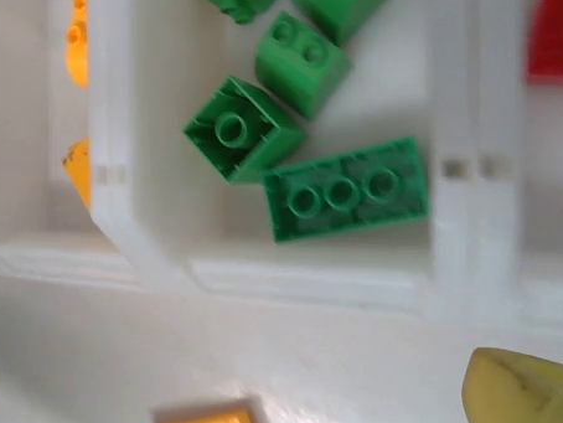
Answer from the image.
Left or right: where is the green brick at 370,189 relative to the jaws?
A) right B) left
Answer: A)
Along the gripper's pointing direction, would the green brick at 370,189 lie beyond a 6.8 cm advance?
A) No B) Yes
Answer: B)
